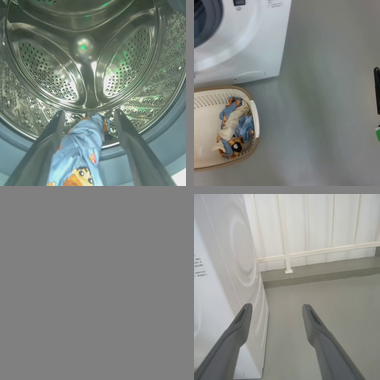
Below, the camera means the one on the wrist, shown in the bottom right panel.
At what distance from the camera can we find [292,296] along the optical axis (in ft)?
3.296

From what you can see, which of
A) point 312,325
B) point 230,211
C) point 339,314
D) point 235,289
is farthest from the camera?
point 339,314

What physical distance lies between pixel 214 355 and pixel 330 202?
50.43 inches

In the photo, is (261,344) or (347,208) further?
(347,208)

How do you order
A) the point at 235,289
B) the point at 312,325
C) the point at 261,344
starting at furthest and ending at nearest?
the point at 261,344 → the point at 235,289 → the point at 312,325

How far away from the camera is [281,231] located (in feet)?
3.732

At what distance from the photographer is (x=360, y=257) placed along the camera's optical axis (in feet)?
4.500

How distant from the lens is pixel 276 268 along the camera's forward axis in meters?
1.319

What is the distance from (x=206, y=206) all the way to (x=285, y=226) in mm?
907

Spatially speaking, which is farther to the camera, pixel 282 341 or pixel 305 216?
pixel 305 216

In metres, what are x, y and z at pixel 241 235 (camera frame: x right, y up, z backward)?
(-0.165, 0.190, -0.461)

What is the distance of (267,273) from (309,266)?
434mm

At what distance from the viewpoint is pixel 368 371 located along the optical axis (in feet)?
1.571

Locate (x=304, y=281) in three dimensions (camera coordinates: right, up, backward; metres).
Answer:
(0.151, 0.046, -1.164)

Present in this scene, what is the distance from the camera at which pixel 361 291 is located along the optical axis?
3.157 ft

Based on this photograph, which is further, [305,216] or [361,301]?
[305,216]

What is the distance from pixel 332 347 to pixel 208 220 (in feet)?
0.992

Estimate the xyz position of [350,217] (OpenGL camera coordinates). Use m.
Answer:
(0.515, 0.566, -1.117)

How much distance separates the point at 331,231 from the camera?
1165 mm

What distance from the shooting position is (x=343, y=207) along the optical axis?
1082 mm

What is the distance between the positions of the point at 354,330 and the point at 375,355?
14.2 centimetres

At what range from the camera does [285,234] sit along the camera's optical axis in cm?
110.1

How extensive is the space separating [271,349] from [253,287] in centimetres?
31.9
